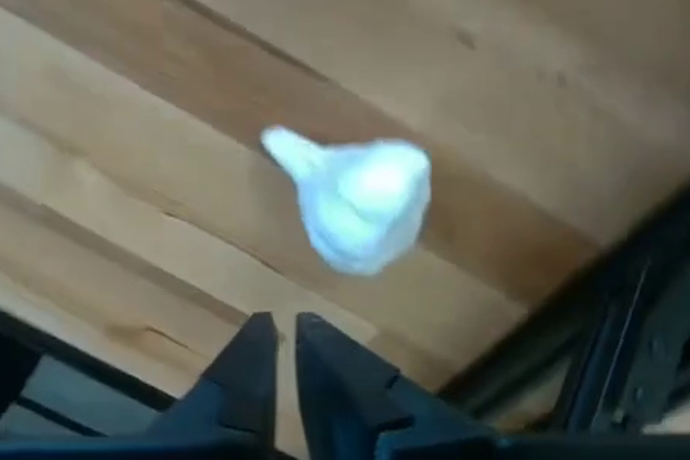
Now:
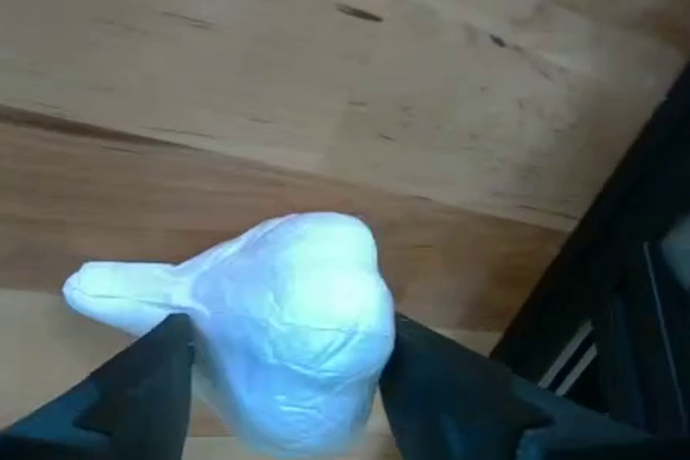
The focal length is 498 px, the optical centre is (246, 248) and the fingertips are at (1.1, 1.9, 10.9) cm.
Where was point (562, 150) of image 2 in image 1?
[606, 174]
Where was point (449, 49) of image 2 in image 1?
[521, 76]
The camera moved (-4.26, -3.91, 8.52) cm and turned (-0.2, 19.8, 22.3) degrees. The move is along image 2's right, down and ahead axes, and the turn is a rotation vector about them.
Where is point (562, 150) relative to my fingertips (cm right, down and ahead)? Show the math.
Same point in image 1: (606, 174)
Lens distortion: small
Corrected for the turn = (606, 174) rotated by (0.2, -19.8, -22.3) degrees = (349, 101)
Shift in x = 349 - 562 = -213 px
Pixels from centre = 349 - 246 = 103 px
Depth = (focal length · move right - pixels from centre · move ahead) / shift = (498 · (-4.26) - 103 · 8.52) / (-213) = (-2121.48 - 877.56) / (-213) = -2999.04 / (-213) = 14.1 cm
Right of the camera = (x - centre x) · depth / focal length = (562 - 246) · 14.1 / 498 = 8.9 cm
Down from the camera = (y - centre y) · depth / focal length = (150 - 248) · 14.1 / 498 = -2.8 cm
From the fingertips = (right, down, depth) - fingertips = (8.9, -2.8, 14.1) - (1.1, 1.9, 10.9) = (7.8, -4.7, 3.2) cm
Would closing now pinch that exact spot? no
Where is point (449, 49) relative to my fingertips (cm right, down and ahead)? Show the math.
Same point in image 1: (521, 76)
Lens distortion: small
Corrected for the turn = (521, 76) rotated by (0.2, -19.8, -22.3) degrees = (255, 38)
Shift in x = 255 - 449 = -194 px
Pixels from centre = 255 - 246 = 9 px
Depth = (focal length · move right - pixels from centre · move ahead) / shift = (498 · (-4.26) - 9 · 8.52) / (-194) = (-2121.48 - 76.68) / (-194) = -2198.16 / (-194) = 11.3 cm
Right of the camera = (x - centre x) · depth / focal length = (449 - 246) · 11.3 / 498 = 4.6 cm
Down from the camera = (y - centre y) · depth / focal length = (49 - 248) · 11.3 / 498 = -4.5 cm
From the fingertips = (right, down, depth) - fingertips = (4.6, -4.5, 11.3) - (1.1, 1.9, 10.9) = (3.5, -6.4, 0.4) cm
Would closing now pinch that exact spot? no
